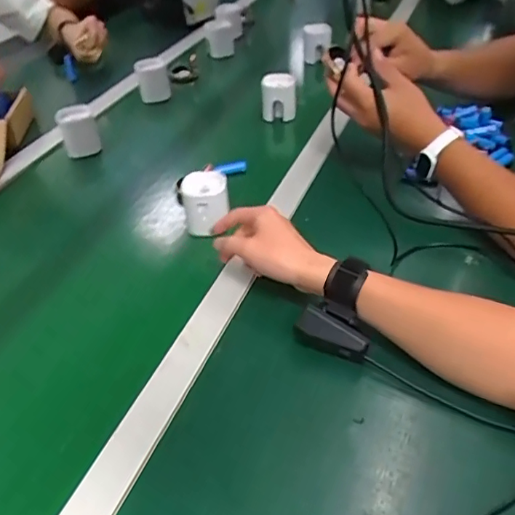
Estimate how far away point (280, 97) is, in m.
0.894
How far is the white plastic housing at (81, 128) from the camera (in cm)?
88.1
